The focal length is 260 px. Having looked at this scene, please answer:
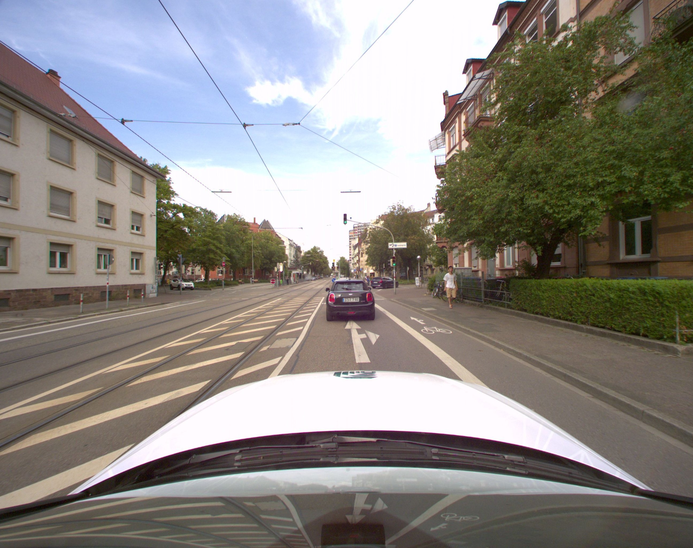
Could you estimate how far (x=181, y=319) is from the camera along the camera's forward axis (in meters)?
10.1

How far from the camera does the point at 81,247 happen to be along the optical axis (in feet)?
51.1

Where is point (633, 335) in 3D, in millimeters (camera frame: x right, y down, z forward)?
(5397, 1200, 4966)

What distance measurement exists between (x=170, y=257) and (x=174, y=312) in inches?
2211

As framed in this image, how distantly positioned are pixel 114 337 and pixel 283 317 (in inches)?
191

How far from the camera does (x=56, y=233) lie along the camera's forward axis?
1413 cm

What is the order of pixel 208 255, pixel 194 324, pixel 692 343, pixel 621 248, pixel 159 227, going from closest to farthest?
pixel 692 343, pixel 194 324, pixel 621 248, pixel 159 227, pixel 208 255

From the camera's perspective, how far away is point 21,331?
28.5 ft

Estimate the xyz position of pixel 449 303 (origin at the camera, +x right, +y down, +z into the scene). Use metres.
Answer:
(4.29, 1.34, 11.37)

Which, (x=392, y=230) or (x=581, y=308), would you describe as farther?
(x=392, y=230)

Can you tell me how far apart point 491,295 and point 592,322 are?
538 cm

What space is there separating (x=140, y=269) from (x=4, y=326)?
12.2m

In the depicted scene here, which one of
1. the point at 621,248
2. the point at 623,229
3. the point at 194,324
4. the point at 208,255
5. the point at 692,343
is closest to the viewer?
the point at 692,343

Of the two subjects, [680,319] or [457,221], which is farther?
[457,221]

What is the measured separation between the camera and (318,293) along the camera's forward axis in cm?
2361

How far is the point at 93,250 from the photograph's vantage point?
1631 cm

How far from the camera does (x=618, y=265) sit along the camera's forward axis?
9990mm

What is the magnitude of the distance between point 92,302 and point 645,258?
2733cm

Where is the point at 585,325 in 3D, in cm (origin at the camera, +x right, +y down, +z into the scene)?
(544, 121, 602)

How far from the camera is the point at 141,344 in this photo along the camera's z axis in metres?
6.21

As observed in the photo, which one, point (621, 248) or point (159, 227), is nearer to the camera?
point (621, 248)

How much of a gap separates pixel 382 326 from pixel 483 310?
4.77 metres

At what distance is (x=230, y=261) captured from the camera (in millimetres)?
50551
